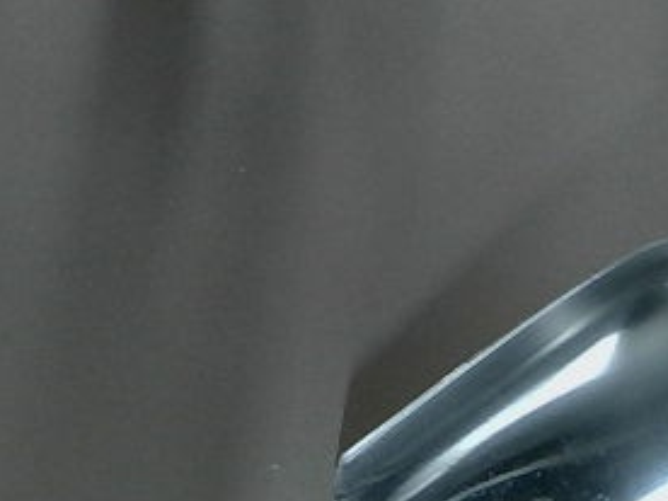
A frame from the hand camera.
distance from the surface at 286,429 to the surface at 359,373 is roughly 24 millimeters
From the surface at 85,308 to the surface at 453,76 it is 113 millimeters.
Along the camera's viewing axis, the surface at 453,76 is 288 millimeters out.
